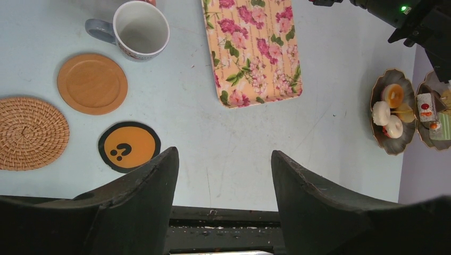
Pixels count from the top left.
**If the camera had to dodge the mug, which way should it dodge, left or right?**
Right.

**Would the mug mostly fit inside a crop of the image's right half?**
No.

